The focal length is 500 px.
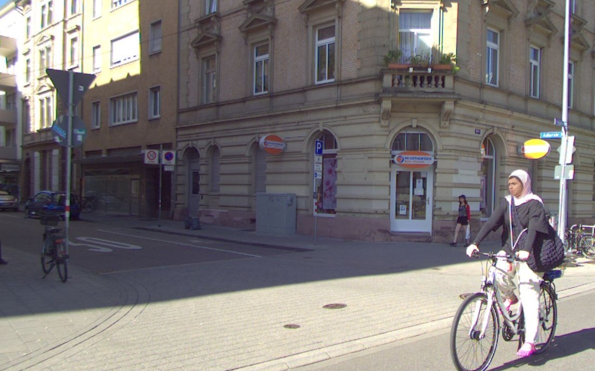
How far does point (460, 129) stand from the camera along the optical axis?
16020 mm

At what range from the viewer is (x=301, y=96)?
1861 centimetres

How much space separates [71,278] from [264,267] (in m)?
3.63

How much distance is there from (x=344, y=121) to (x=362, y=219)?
330 centimetres

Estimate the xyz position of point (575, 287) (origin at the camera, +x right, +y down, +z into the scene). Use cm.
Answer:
(493, 174, 847)

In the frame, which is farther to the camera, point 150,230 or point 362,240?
point 150,230

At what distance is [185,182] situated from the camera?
79.4ft

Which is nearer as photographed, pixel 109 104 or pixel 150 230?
pixel 150 230

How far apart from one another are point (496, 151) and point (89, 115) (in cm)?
2417

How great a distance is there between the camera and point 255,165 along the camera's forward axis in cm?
2078

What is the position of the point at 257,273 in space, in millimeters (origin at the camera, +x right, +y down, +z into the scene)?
(-785, 1683, 9933)

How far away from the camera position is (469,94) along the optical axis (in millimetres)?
16371

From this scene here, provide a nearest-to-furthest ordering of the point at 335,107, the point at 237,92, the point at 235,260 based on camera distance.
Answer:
the point at 235,260
the point at 335,107
the point at 237,92

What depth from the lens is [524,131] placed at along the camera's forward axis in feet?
59.4

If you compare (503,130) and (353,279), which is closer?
(353,279)

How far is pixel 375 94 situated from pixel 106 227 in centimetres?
1296

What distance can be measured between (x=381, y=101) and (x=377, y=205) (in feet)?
10.6

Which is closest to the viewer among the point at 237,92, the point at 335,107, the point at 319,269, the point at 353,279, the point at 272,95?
the point at 353,279

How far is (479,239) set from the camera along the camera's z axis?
4713 mm

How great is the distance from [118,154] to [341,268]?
1801 centimetres

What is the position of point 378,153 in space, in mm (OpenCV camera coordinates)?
(2636, -992, 16055)

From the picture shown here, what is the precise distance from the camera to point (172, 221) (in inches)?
931

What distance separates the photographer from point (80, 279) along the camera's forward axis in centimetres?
906
